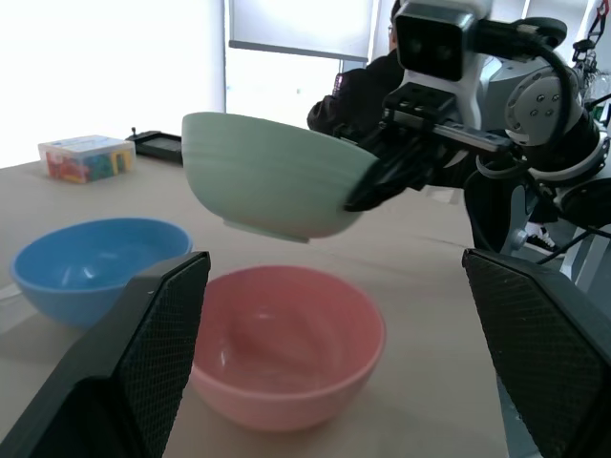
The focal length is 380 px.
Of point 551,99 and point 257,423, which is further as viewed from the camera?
point 551,99

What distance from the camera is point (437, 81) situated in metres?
0.245

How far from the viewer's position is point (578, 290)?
0.228ft

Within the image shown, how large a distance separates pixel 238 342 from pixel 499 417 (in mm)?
185

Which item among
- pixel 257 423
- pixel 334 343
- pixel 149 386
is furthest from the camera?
pixel 334 343

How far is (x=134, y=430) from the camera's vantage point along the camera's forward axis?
61 millimetres

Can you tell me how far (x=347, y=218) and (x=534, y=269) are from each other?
0.175 meters

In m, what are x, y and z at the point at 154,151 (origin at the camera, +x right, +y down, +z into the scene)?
(-0.307, -0.164, 0.758)

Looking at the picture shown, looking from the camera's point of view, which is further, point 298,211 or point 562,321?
point 298,211

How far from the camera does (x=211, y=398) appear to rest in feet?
0.628

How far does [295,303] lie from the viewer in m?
0.296

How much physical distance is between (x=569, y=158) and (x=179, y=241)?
349 millimetres

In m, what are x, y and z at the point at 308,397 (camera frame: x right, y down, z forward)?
(0.001, 0.080, 0.181)

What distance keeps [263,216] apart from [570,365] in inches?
7.41

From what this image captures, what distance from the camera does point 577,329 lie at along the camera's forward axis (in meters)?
0.062

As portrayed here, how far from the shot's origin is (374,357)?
0.205m

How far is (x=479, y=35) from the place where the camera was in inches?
8.75

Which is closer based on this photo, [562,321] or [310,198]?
[562,321]

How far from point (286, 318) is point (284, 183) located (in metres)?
0.128

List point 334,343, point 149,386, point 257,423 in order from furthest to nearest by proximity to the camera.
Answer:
point 334,343 → point 257,423 → point 149,386

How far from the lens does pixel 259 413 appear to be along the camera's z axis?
184 millimetres

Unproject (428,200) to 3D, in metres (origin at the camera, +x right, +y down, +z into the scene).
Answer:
(0.209, -0.054, 0.643)

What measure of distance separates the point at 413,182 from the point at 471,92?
0.073 metres
